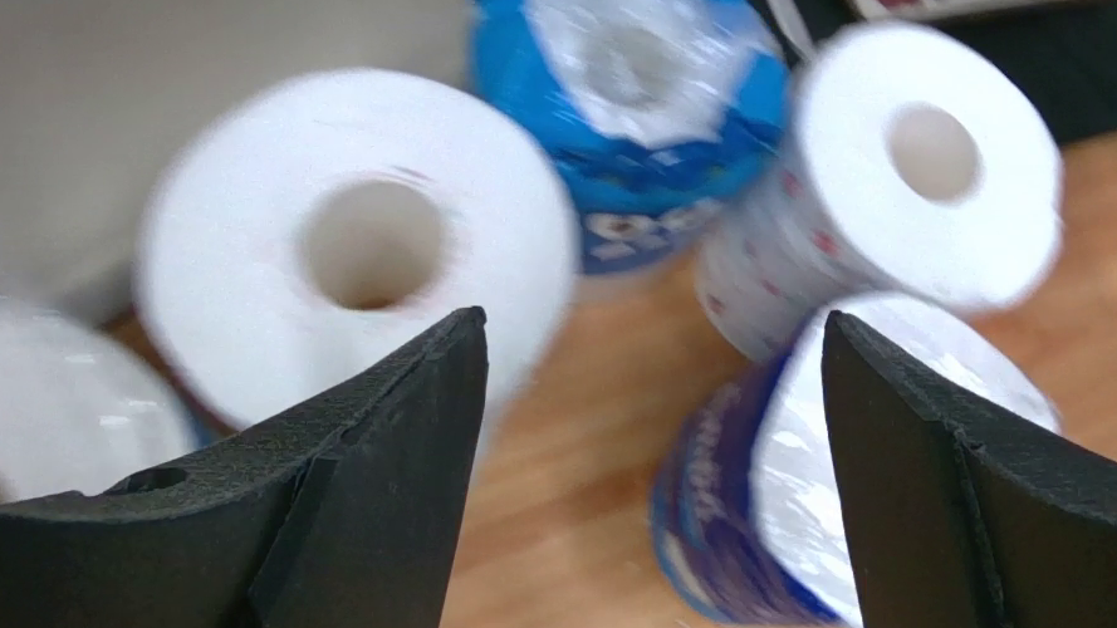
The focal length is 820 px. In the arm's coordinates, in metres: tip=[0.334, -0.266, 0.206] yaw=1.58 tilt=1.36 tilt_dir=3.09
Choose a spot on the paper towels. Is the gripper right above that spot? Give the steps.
Paper towels: pixel (362, 244)
Going straight down, the gripper lands at: (517, 500)
Error right in the image ≈ -0.062 m
Error up in the image ≈ 0.047 m
Image right, in the arm's axes = (cos(yaw), sin(yaw)) = (cos(1.58), sin(1.58)) = (-0.009, 1.000)
Image up, in the arm's axes = (-sin(yaw), cos(yaw)) = (-1.000, -0.009)
Move = error right × image right + error up × image up = -0.062 × (-0.009, 1.000) + 0.047 × (-1.000, -0.009) = (-0.046, -0.062) m
Target = tip + move = (0.334, -0.266) + (-0.046, -0.062) = (0.288, -0.328) m
Length of the move = √((-0.046)² + (-0.062)²) = 0.077 m
Lined up (within 0.02 m)? 0.077 ≥ 0.02, so no
